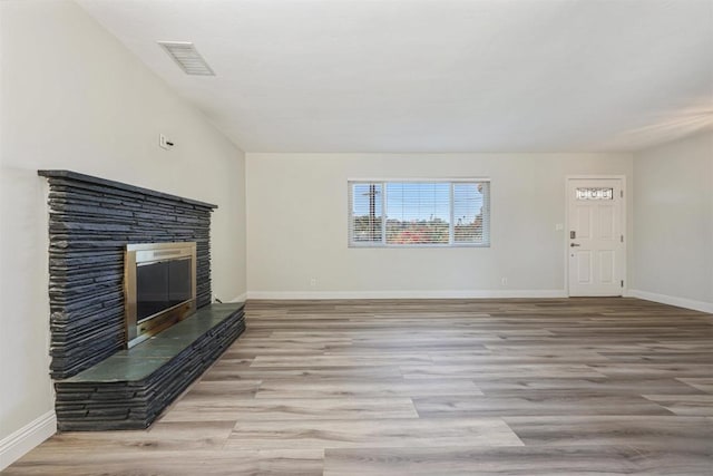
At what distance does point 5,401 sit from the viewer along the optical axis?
1630 mm

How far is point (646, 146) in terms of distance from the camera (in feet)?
18.2

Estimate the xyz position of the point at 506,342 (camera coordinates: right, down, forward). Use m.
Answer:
(1.52, 1.07, 3.54)

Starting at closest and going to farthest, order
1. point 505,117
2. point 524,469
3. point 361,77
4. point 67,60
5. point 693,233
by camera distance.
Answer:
point 524,469, point 67,60, point 361,77, point 505,117, point 693,233

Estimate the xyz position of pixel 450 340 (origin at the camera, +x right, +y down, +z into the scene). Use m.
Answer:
(0.98, 1.07, 3.62)

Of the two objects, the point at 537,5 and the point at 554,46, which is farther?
the point at 554,46

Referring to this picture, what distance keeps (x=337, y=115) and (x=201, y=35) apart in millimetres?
1833

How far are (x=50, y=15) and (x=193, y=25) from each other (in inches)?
28.6

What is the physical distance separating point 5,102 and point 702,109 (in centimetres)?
598

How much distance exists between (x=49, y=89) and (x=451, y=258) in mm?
5431

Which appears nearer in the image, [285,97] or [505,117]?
[285,97]

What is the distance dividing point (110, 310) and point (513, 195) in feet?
19.2

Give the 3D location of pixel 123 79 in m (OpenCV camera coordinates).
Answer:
(-1.72, -1.16, 2.56)

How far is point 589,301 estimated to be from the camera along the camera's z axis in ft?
18.8

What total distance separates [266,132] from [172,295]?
8.30 ft

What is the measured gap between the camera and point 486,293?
6023mm

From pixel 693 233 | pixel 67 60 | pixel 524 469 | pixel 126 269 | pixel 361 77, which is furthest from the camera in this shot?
pixel 693 233

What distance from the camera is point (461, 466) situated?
65.4 inches

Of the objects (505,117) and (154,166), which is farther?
(505,117)

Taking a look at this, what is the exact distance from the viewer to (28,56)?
1.75 metres

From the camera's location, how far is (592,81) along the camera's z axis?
10.4 ft

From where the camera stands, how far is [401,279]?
6.03 m

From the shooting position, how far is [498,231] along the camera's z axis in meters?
6.05
